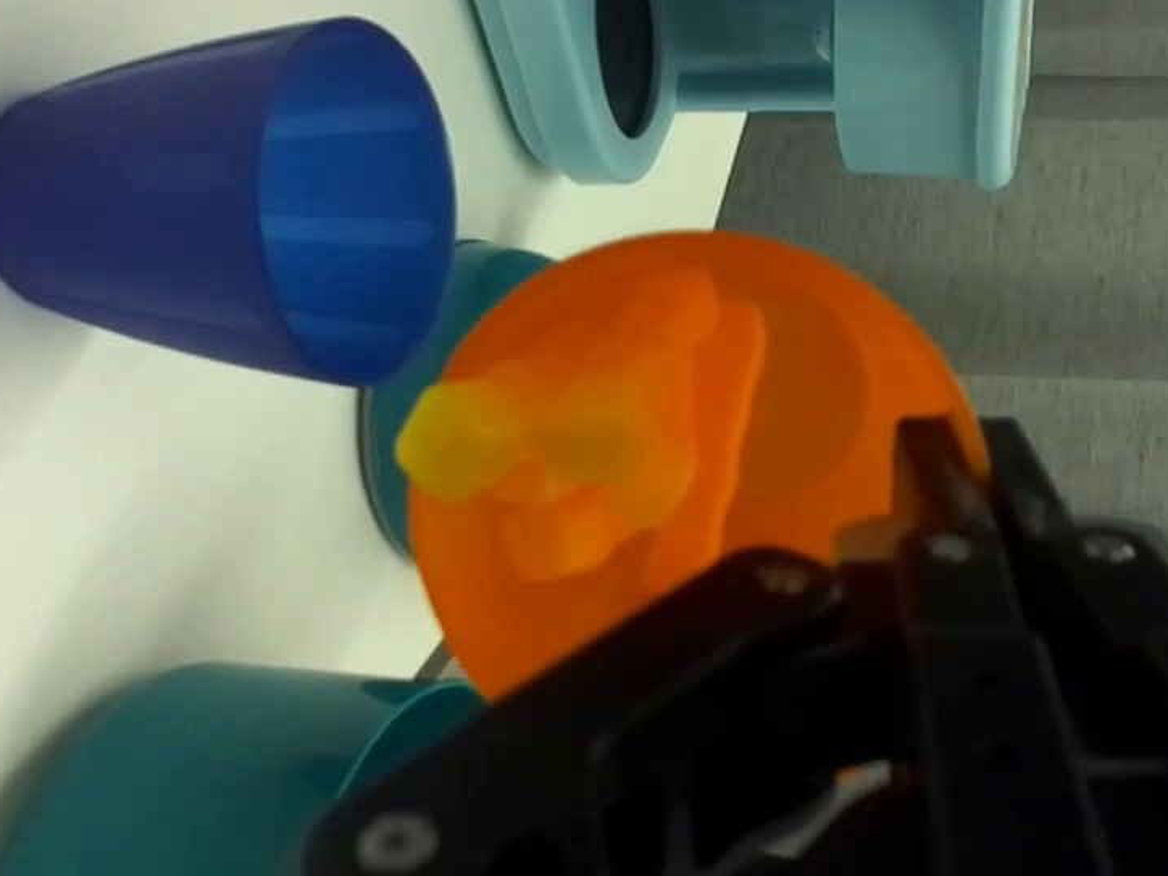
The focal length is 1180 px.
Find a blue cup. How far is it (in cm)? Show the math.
Position in the image: (213, 191)
Endpoints: (186, 351), (246, 36)
Size in pixels = √((246 - 186)² + (351 - 36)²) = 321 px
True size ≈ 6.6 cm
Distance = focal length · true size / size in pixels = 1180 · 6.6 / 321 = 24.3 cm
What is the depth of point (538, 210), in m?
0.54
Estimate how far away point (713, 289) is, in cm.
18.3
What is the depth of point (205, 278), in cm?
23.2
